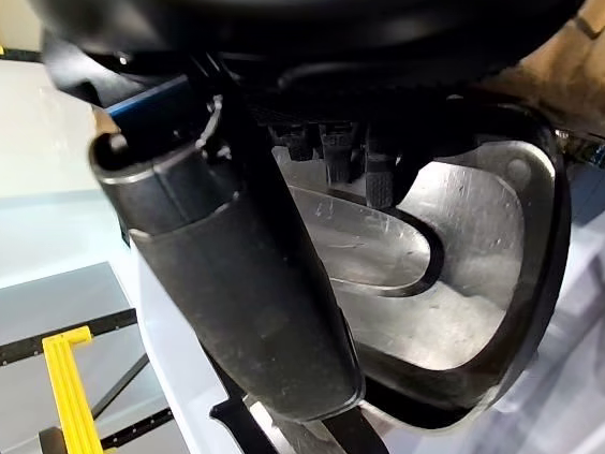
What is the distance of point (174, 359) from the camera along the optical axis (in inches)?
14.09

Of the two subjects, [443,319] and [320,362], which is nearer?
[320,362]

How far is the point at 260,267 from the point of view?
0.216 feet

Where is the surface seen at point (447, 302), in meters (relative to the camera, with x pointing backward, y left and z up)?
(-0.151, -0.069, -0.036)

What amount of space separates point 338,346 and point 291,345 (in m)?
0.02

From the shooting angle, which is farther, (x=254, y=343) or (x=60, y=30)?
(x=254, y=343)

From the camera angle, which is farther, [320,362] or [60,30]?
[320,362]

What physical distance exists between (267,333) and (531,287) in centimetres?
10.8

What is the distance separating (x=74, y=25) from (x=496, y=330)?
0.16 m

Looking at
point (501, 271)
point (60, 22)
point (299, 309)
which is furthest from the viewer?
point (501, 271)

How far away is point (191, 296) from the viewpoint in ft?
0.23

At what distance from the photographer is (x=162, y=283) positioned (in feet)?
0.24

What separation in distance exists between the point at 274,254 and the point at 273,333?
0.02 metres

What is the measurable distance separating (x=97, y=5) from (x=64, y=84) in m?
0.02

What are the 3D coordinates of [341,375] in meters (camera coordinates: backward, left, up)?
(-0.091, -0.011, -0.043)

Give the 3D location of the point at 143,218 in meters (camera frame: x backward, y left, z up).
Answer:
(-0.061, 0.030, 0.002)

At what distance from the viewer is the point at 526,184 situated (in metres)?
0.12

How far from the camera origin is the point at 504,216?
128mm

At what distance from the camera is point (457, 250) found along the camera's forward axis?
0.14 metres

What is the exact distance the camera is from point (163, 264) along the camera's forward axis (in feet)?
0.22

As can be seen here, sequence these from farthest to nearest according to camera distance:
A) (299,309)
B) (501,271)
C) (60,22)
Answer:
(501,271) → (299,309) → (60,22)

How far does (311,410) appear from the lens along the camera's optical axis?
0.10m

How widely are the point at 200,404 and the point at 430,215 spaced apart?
1.025 feet
